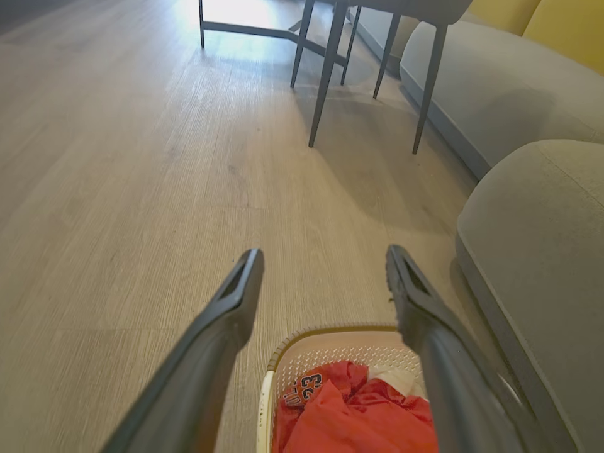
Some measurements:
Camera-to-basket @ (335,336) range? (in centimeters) approximately 41.6 cm
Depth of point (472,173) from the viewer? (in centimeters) approximately 103.8 cm
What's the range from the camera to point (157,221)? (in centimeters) approximately 71.8 cm
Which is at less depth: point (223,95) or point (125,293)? point (125,293)
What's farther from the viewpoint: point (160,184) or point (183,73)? point (183,73)
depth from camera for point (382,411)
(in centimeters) approximately 41.1 cm
